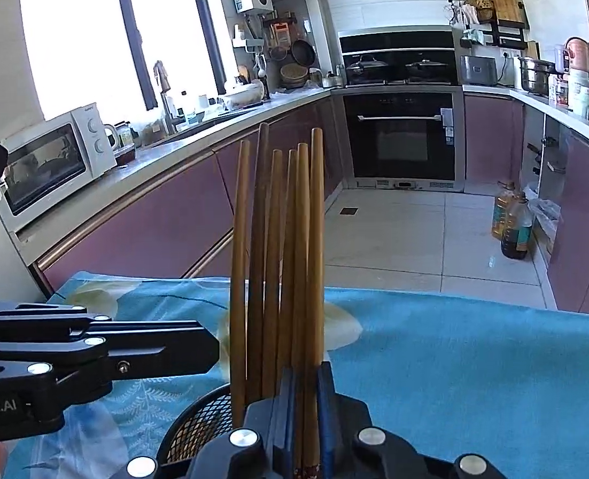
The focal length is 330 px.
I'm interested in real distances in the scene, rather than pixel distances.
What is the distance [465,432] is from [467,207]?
210.1 cm

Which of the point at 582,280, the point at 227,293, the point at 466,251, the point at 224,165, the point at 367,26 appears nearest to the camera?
the point at 227,293

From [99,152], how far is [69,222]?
0.356m

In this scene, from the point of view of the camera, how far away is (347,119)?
88.06 inches

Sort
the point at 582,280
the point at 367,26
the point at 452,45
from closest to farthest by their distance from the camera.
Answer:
the point at 582,280 → the point at 452,45 → the point at 367,26

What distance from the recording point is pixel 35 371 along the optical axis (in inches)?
2.44

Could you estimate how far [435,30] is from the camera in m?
1.973

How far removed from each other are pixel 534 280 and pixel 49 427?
171.9cm

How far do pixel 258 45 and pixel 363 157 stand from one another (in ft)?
3.883

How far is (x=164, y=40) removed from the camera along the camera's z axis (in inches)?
66.21

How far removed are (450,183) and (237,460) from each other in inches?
95.87

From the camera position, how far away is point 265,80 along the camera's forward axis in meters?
2.286

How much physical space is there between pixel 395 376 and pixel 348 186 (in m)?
2.359

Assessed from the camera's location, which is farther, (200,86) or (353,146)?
(353,146)

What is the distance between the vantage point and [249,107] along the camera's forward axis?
73.29 inches

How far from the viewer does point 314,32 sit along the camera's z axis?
7.871 ft

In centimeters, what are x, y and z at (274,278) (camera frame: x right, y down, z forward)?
(-0.8, 1.6, 13.6)

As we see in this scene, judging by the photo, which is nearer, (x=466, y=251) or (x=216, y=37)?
(x=466, y=251)

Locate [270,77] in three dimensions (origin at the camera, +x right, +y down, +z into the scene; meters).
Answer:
(-0.189, -1.297, 2.378)

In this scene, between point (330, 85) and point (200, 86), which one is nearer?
point (200, 86)

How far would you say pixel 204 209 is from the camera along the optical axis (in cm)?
109.5

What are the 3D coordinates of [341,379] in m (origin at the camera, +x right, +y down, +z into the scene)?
(0.037, 0.108, 0.236)

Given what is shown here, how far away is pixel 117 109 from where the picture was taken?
1.438 meters
